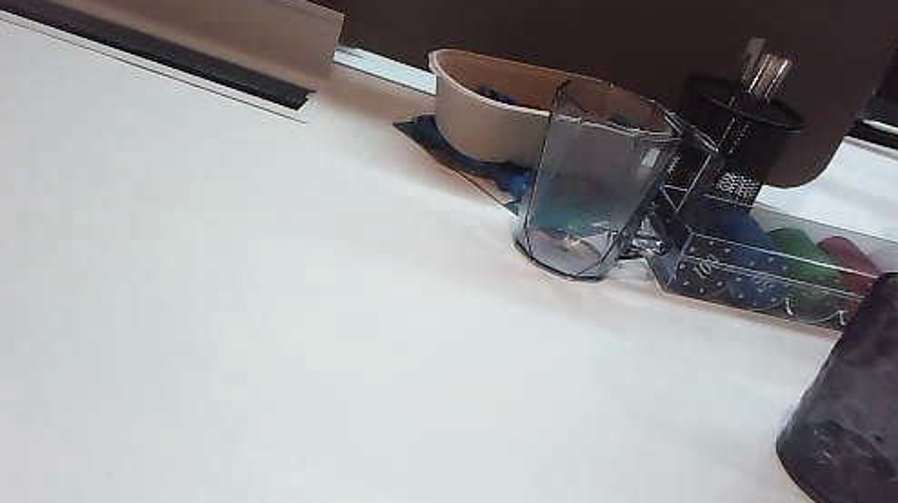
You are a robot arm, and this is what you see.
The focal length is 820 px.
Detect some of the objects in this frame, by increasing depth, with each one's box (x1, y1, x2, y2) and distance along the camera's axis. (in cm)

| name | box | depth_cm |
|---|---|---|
| clear glass mug | [514, 80, 722, 280] | 46.5 |
| beige bowl | [429, 49, 587, 167] | 56.9 |
| blue cloth | [394, 114, 531, 200] | 58.6 |
| black mesh pen holder | [680, 74, 803, 205] | 60.2 |

